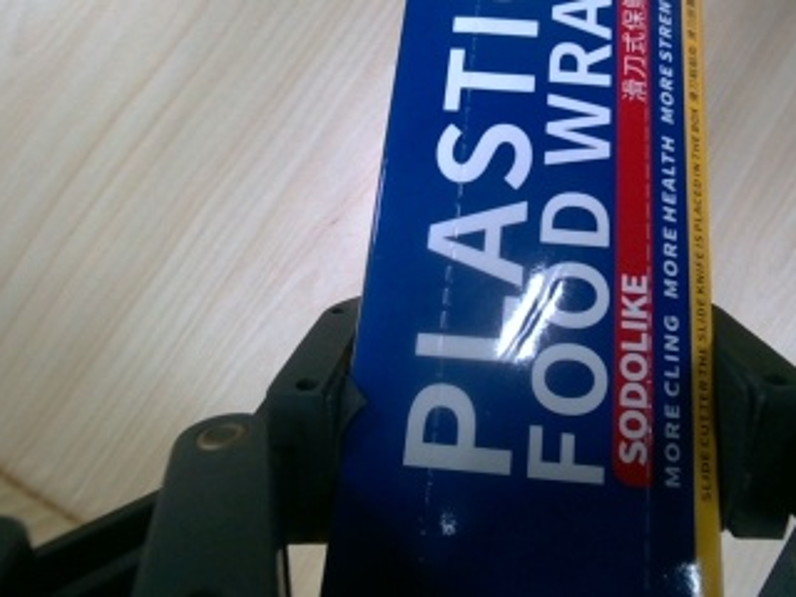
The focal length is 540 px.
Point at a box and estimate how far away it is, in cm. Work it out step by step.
Location: (528, 488)
Edge pixels: (364, 297), (707, 297)
Apparent span = 707 − 364 = 343 px
Real span ≈ 5.3 cm
Depth = focal length × real span ÷ apparent span = 540 × 5.3 ÷ 343 = 8.3 cm
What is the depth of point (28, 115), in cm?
23.7
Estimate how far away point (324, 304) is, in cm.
24.8
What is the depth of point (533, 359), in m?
0.081
